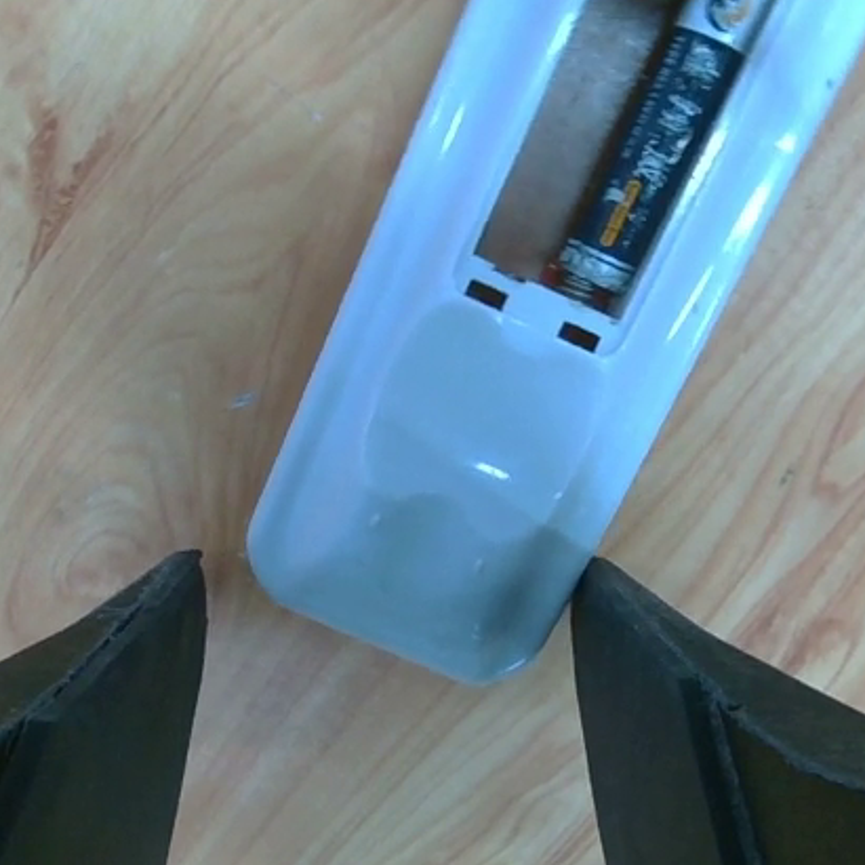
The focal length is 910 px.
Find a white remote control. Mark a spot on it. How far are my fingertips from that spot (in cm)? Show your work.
Where the fingertips would meet: pixel (386, 572), depth: about 14.9 cm
White remote control: pixel (476, 520), depth: about 13.0 cm
Ahead = object depth - fingertip depth = 13.0 - 14.9 = -1.9 cm
Right of the fingertips: about 1.3 cm
Down from the fingertips: about -0.9 cm
Distance = sqrt(ahead^2 + right^2 + down^2) = sqrt((-1.9)^2 + 1.3^2 + (-0.9)^2) = 2.5 cm
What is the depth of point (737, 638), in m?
0.153
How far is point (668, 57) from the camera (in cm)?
11.6
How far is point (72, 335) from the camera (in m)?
0.146
